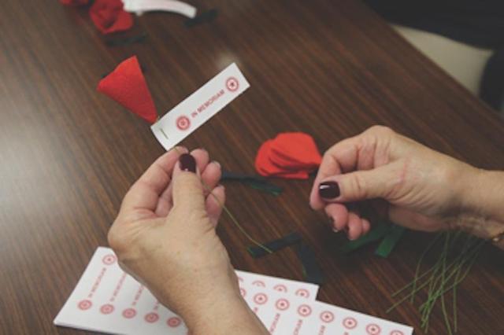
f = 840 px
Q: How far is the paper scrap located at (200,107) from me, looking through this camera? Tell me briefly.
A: 64.5 cm.
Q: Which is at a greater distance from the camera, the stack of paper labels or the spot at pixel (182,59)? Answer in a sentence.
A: The spot at pixel (182,59) is the farther one.
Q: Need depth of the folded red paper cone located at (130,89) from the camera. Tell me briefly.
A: 62.4 cm from the camera.
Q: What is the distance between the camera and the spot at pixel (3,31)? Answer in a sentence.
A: I'd estimate 87.5 cm.
